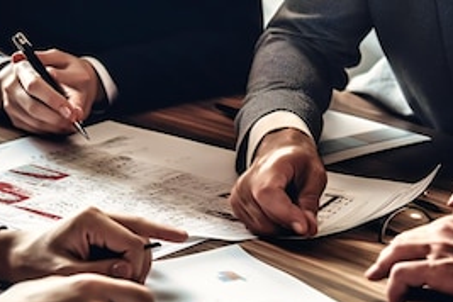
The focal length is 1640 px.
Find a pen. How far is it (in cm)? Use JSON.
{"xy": [43, 72], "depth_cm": 186.0}
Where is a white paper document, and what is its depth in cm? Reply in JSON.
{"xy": [128, 184], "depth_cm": 166.3}
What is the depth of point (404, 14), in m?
1.876
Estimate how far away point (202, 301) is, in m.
1.389
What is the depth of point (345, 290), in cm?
141.4
